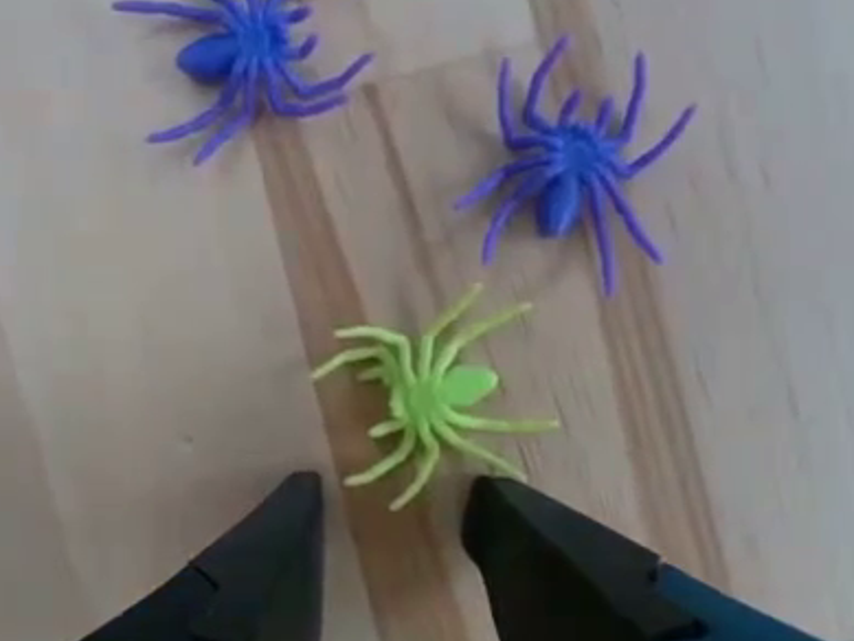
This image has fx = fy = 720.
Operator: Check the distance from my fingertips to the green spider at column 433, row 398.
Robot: 1.7 cm
